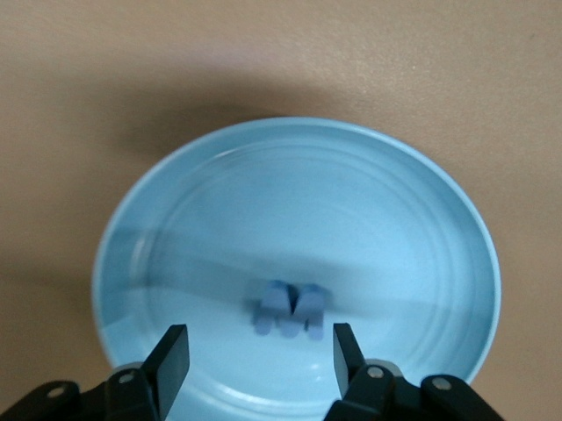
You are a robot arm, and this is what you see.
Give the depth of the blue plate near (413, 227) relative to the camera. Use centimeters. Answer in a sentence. It's roughly 16.8 centimeters from the lens.
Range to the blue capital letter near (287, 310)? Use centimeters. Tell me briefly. 17.9 centimeters, roughly.
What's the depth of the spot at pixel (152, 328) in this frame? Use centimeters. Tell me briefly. Roughly 18.7 centimeters.
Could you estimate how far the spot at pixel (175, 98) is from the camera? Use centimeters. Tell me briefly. 15.7 centimeters or so.
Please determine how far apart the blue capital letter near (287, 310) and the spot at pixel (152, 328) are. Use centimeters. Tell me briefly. 7.6 centimeters
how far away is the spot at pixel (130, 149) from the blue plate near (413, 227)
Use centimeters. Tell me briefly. Roughly 14.4 centimeters in a straight line.
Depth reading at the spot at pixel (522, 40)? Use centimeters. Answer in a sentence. I'd estimate 14.7 centimeters.
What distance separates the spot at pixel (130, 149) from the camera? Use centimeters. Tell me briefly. Depth: 16.5 centimeters.
